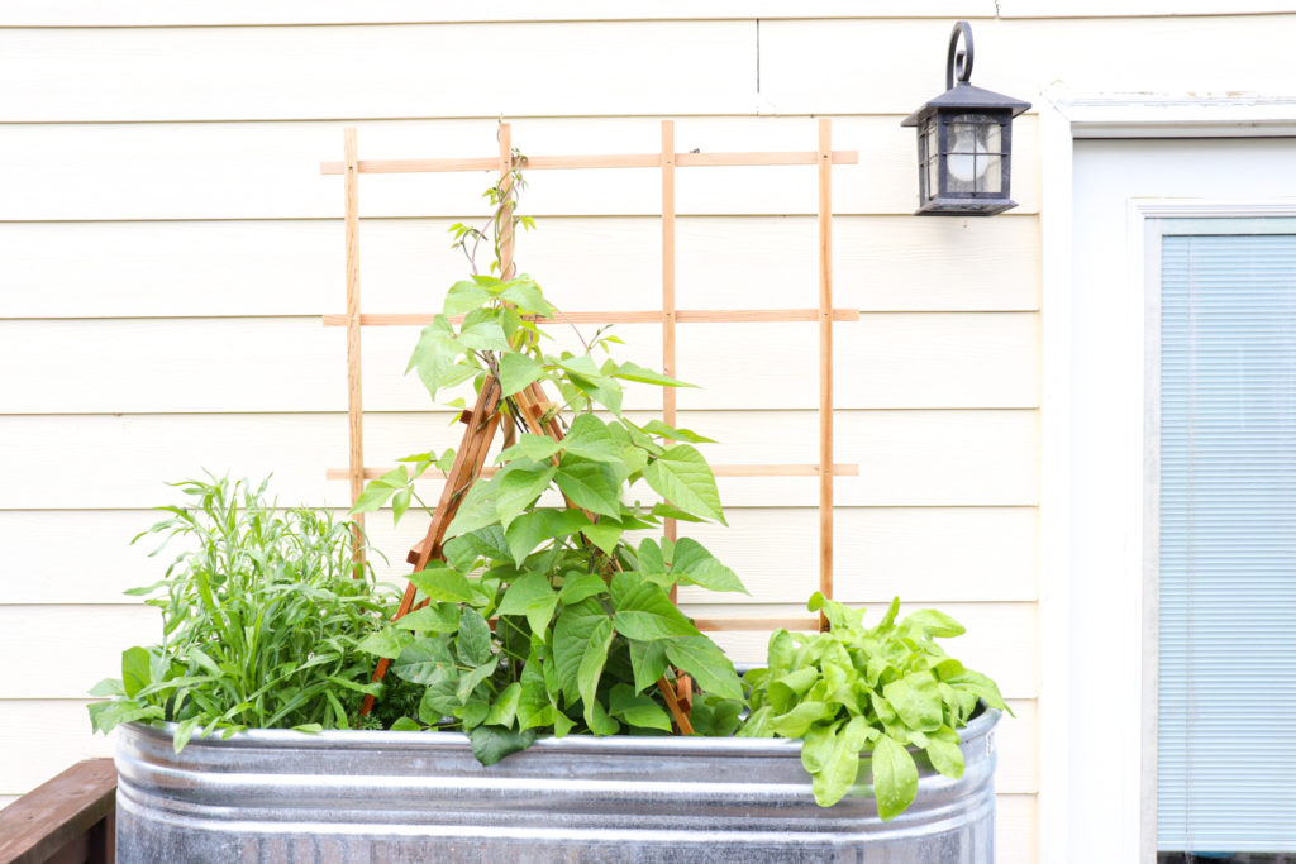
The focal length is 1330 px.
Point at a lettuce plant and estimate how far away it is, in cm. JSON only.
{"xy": [867, 701], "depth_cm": 166.9}
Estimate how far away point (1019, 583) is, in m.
2.19
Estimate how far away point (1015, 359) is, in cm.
218.5
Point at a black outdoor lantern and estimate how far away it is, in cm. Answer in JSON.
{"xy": [963, 143], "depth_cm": 206.4}
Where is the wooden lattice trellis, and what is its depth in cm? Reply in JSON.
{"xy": [662, 316], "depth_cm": 204.9}
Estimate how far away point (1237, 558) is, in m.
2.24
